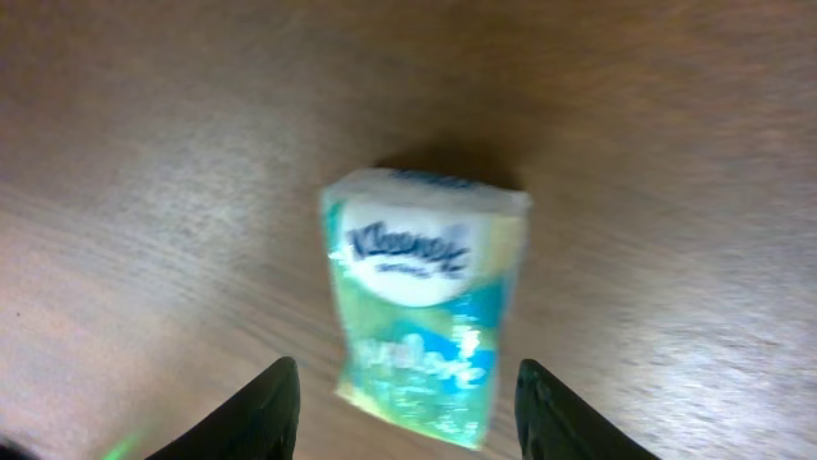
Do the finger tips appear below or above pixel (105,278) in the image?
Below.
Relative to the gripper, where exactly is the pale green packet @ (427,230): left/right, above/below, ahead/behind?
0.005 metres to the right, 0.031 metres up, 0.015 metres forward.
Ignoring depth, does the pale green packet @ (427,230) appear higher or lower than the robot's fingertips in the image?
Higher.
